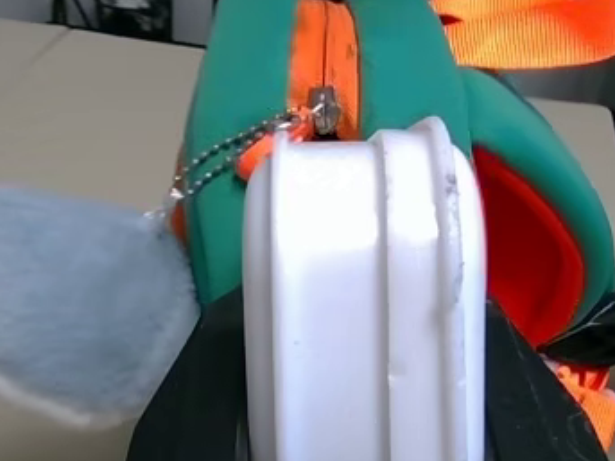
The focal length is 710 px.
(1) I'd like the distance from the camera to the point at (311,347). Measure in mm.
Solution: 81 mm.
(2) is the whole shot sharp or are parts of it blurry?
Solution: Parts are blurry
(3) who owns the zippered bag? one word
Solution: Unknown
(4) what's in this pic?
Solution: A glossy white plastic part blocks the middle of the view, with a green and orange zippered bag behind it and a fuzzy grey item hanging from a ball chain on the left.
(5) Would the point at (228,356) be farther from the viewpoint than the grey plush toy seen at (36,293)? True or false?
Solution: False.
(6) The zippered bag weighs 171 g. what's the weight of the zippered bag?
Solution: The zippered bag weighs 171 g.
(7) Camera distance of the point at (468,49), in mm?
Solution: 224 mm.
(8) In this image, is the point at (291,160) over 200 mm away from the camera? True or false?
Solution: False.
